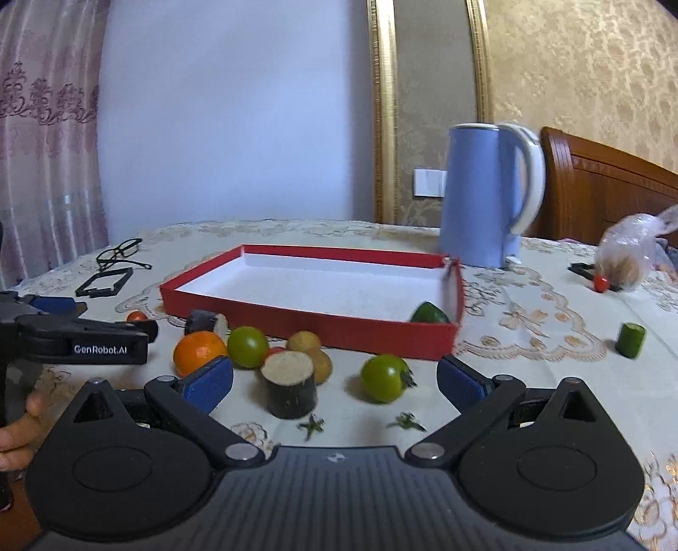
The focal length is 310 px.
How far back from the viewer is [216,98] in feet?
3.28

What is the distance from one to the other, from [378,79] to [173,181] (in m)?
0.87

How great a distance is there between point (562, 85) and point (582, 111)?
0.14 meters

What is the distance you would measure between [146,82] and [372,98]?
95.6 cm

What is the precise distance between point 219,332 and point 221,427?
0.21m

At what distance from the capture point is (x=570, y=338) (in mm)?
258

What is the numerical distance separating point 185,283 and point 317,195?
81.5 cm

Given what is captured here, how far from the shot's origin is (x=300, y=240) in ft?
2.06

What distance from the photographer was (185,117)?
1027 millimetres

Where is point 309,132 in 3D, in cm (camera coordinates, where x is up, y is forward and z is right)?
(53.1, 103.5, -8.7)

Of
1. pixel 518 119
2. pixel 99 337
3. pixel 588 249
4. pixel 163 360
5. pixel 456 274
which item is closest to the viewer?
pixel 99 337

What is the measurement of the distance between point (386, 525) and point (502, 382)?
0.07 metres

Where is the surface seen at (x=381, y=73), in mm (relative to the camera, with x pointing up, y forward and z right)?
(670, 852, 150)

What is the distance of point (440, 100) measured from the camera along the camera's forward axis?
88.2 centimetres

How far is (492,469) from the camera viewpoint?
4.7cm

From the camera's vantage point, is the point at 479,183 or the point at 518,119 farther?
the point at 518,119

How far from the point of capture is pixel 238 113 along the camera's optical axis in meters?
1.02

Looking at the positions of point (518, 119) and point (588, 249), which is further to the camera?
point (518, 119)

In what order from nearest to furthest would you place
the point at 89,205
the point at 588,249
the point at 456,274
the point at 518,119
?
the point at 456,274 → the point at 588,249 → the point at 518,119 → the point at 89,205

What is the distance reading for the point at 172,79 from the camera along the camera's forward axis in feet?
3.18

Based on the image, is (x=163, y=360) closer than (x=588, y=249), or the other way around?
(x=163, y=360)

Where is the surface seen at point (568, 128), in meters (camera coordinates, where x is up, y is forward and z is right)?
(0.606, 0.882, 0.915)

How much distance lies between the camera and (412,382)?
7.90 inches
